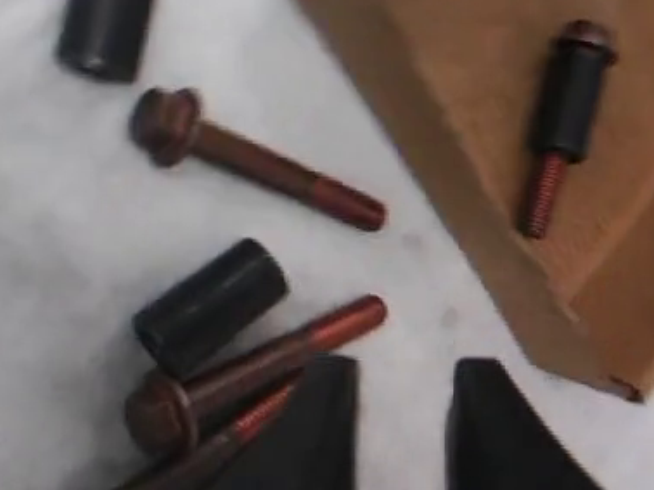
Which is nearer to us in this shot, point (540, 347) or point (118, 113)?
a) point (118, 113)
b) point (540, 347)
a)
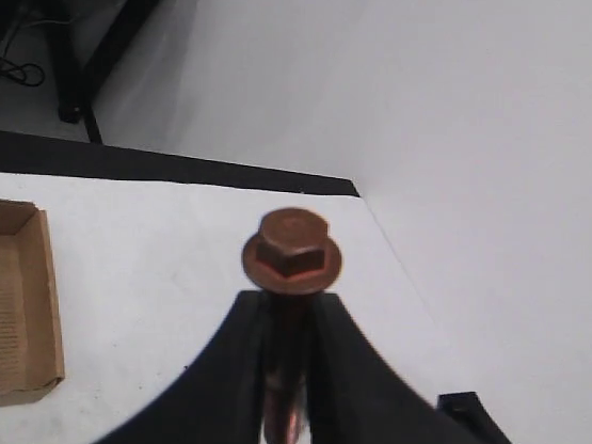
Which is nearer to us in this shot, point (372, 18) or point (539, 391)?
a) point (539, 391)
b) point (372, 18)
a)
